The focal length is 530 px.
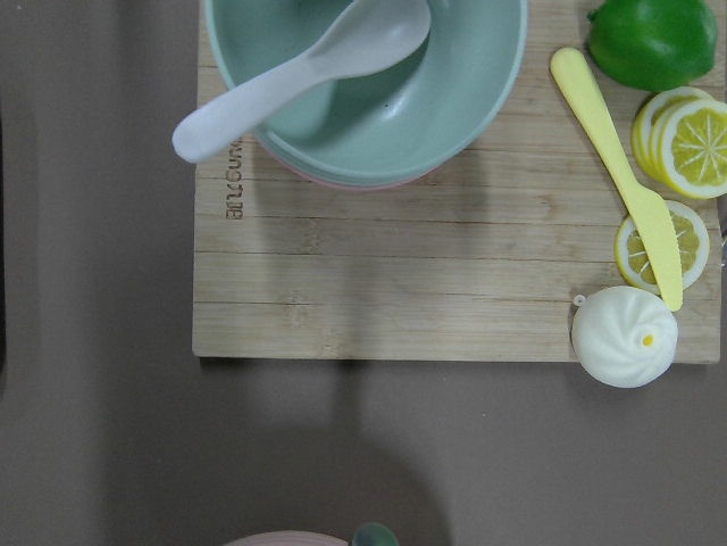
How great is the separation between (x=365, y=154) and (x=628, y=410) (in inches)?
9.61

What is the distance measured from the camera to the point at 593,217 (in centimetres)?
32.8

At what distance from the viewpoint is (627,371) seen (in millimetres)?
298

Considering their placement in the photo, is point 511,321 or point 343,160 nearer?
point 343,160

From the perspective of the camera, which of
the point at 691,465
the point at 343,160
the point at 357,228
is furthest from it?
the point at 691,465

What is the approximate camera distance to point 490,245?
0.326m

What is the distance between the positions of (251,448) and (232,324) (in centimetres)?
8.3

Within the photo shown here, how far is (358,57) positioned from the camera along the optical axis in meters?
0.240

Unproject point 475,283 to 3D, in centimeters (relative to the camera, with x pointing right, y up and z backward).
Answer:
(6.9, -0.8, -32.6)

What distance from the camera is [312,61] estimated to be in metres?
0.224

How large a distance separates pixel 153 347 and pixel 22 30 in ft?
0.713

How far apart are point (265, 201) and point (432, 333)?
0.429ft

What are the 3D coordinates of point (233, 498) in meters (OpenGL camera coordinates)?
(-0.084, -0.146, -0.337)

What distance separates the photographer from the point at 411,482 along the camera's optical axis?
34.0 cm

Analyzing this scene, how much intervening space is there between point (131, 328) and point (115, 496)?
0.354 feet

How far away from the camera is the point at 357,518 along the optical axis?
340 mm

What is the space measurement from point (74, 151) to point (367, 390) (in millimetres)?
240

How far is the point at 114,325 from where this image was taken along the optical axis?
334 millimetres

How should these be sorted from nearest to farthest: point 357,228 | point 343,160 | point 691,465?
point 343,160, point 357,228, point 691,465

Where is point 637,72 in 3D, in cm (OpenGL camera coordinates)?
(15.8, 11.5, -30.3)

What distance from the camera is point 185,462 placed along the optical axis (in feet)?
1.102

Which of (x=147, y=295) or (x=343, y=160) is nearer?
(x=343, y=160)
